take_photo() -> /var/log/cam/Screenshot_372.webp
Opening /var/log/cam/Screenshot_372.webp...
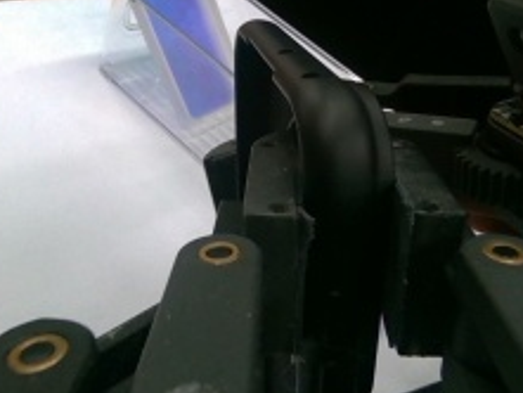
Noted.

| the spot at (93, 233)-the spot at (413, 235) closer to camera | spot at (413, 235) |
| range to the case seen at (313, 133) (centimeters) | 9 |
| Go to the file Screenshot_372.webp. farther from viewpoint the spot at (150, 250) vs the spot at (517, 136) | spot at (150, 250) |
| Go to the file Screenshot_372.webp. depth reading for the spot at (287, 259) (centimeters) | 8 |
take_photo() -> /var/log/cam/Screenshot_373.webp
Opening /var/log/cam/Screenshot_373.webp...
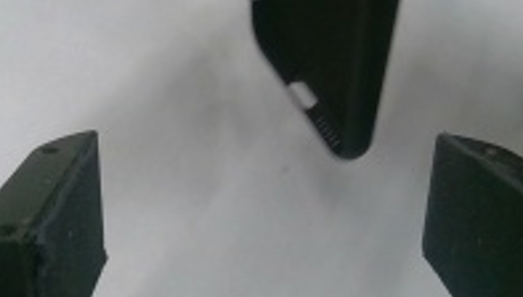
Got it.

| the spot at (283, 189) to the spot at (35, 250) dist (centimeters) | 17 |
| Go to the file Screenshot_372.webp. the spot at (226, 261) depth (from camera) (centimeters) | 7 |
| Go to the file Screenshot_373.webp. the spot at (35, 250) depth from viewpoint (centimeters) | 7 |
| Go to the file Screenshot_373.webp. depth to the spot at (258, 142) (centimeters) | 24 |
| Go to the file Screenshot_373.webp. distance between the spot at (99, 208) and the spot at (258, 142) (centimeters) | 14 |
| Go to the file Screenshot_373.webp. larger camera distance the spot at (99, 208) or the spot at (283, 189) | spot at (283, 189) |
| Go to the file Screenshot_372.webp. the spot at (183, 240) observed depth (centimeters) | 30 |
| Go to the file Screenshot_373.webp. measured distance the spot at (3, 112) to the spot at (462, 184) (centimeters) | 16 |
